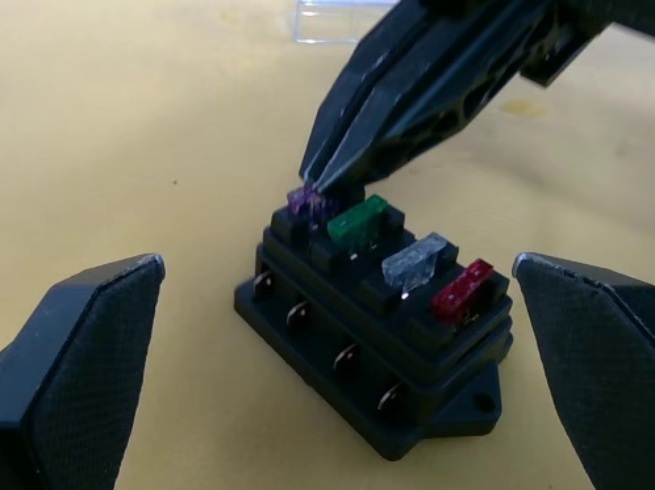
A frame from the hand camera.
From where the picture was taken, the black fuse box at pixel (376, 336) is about 12 centimetres away.
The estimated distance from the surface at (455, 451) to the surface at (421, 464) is 1 centimetre.
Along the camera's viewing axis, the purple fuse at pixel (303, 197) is 14 centimetres out.
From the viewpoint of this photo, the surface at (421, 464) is 13 centimetres away.
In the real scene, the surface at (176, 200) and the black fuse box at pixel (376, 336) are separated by 9 centimetres, point to point.
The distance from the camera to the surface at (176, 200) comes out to 18 centimetres.
